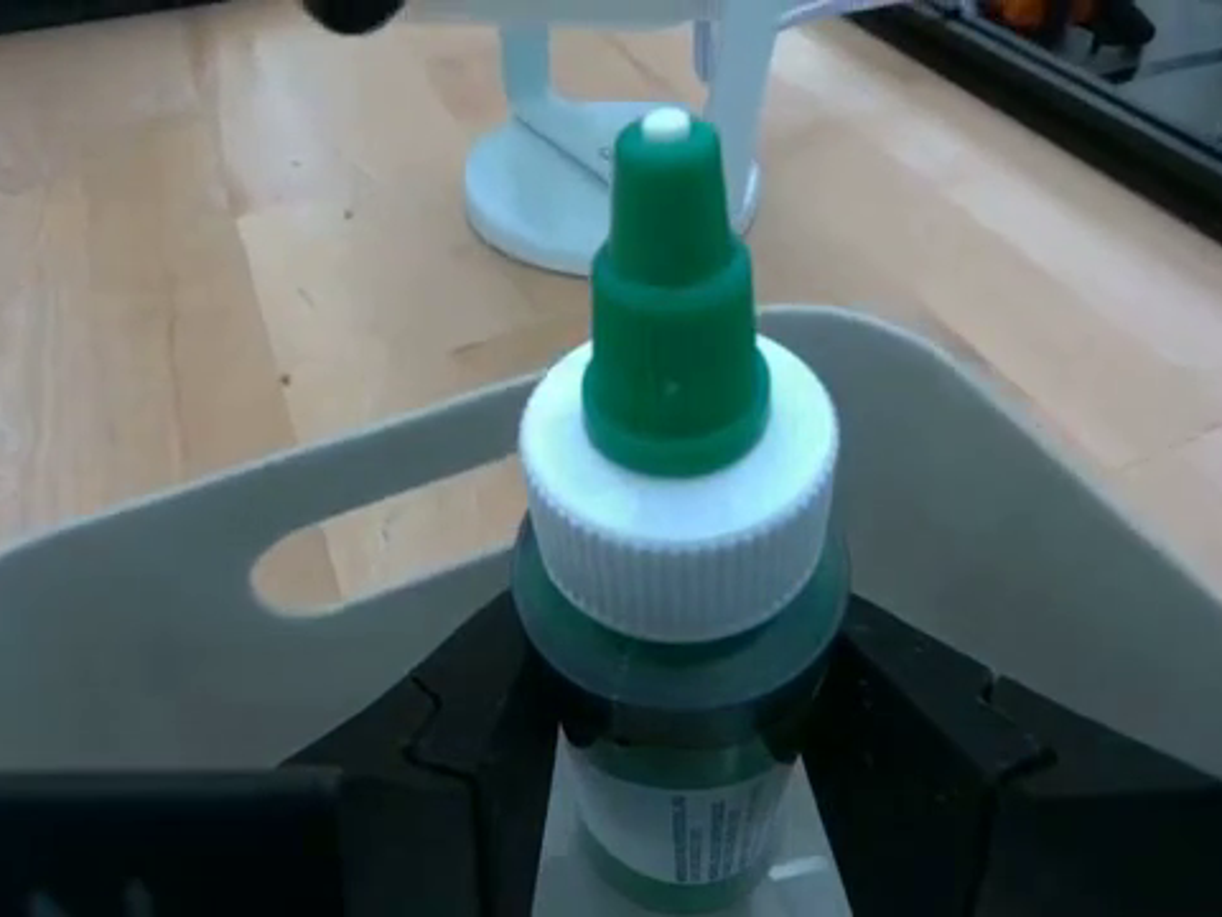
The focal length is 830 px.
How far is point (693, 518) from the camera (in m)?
0.069
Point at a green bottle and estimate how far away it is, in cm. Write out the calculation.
Pixel: (681, 561)
Endpoints: (530, 510), (828, 510)
Size in pixels = 828 − 530 = 298 px
Physical size ≈ 2.6 cm
Distance = focal length × physical size ÷ size in pixels = 830 × 2.6 ÷ 298 = 7.2 cm
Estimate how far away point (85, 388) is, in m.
0.232
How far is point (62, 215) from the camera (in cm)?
29.2
